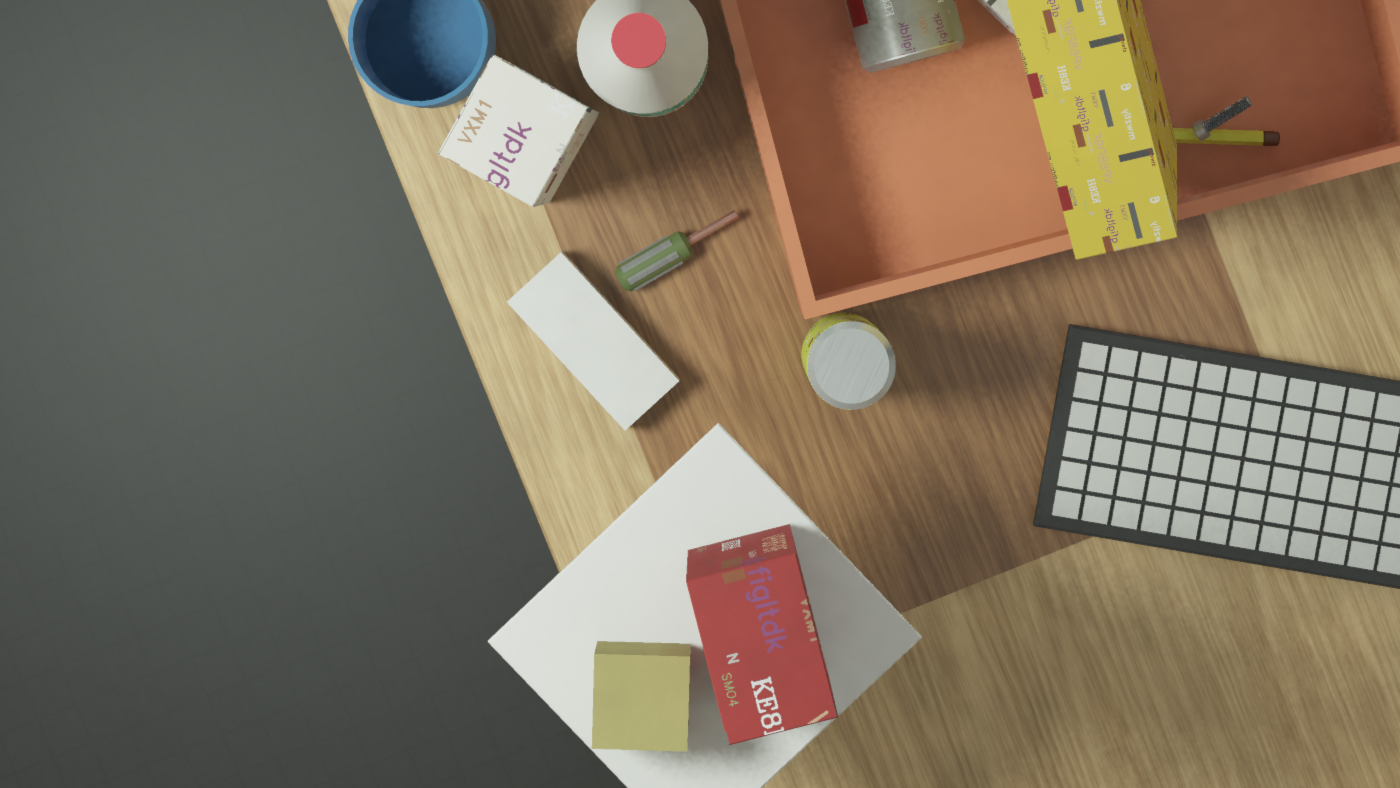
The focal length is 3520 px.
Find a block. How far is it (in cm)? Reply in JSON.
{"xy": [641, 696], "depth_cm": 201.6}
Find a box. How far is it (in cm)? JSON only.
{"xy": [759, 635], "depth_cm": 191.0}
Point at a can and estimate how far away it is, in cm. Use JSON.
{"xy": [848, 361], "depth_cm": 210.5}
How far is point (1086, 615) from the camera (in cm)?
225.0
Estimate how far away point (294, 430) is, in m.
3.19
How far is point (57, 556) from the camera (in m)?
3.20
